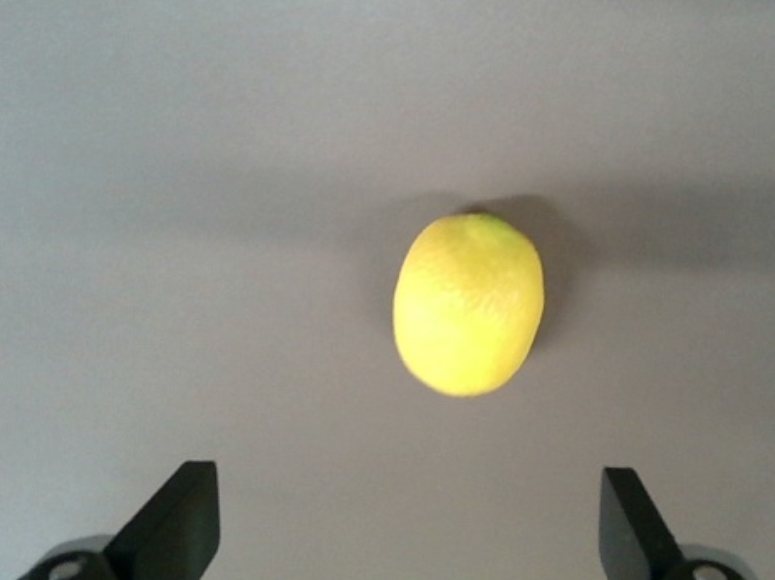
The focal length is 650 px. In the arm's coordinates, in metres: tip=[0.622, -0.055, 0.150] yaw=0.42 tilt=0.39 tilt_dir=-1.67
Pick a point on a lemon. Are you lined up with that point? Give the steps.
Lemon: pixel (470, 279)
Going straight down, the gripper lands at: (473, 314)
Gap right in the picture ≈ -0.002 m
Gap up in the picture ≈ 0.013 m
Picture right, in the arm's axes = (cos(yaw), sin(yaw)) = (cos(0.42), sin(0.42)) = (0.913, 0.408)
Picture up, in the arm's axes = (-sin(yaw), cos(yaw)) = (-0.408, 0.913)
Move = gap right × picture right + gap up × picture up = -0.002 × (0.913, 0.408) + 0.013 × (-0.408, 0.913) = (-0.007, 0.011) m
New position = tip + move = (0.622, -0.055) + (-0.007, 0.011) = (0.615, -0.044) m
Distance to move = √((-0.007)² + 0.011²) = 0.013 m
Lined up (within 0.02 m)? 0.013 < 0.02, so yes
